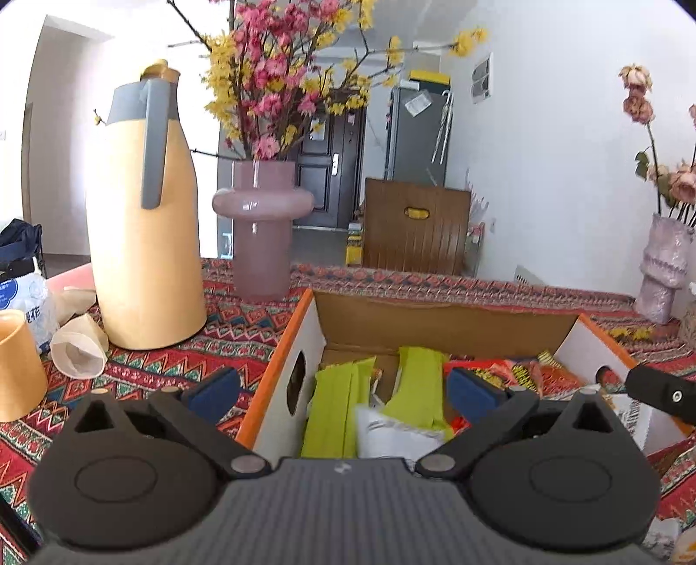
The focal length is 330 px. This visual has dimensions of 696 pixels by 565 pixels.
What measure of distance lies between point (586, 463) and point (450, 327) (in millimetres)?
291

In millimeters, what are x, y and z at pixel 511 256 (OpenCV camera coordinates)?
(885, -176, 1557)

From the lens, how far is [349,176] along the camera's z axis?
4.493 m

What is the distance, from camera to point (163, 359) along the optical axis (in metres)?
0.301

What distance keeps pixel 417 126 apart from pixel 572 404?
121.51 inches

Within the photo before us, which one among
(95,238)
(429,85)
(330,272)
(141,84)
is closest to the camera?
(141,84)

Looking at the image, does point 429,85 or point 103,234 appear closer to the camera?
point 103,234

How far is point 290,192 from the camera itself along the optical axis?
1.395 feet

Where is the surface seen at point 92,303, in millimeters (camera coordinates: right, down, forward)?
(-372, 20, 375)

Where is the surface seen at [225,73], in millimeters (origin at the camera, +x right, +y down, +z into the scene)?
(-119, -217, 257)

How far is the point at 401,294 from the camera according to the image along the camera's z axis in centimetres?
54.1

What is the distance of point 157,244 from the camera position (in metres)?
0.281

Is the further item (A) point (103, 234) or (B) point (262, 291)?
(B) point (262, 291)

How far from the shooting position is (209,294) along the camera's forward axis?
1.533ft

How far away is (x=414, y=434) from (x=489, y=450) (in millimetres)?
112

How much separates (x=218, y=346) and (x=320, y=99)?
0.328 meters

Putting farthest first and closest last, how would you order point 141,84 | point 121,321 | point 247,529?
point 121,321
point 141,84
point 247,529

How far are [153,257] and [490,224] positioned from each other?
1.931 metres

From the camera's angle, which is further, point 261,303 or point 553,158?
point 553,158

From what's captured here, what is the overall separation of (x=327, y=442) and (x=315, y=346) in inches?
5.12

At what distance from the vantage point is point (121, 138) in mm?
237

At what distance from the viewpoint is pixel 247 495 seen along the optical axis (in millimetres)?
48

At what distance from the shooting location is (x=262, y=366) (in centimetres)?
31.3
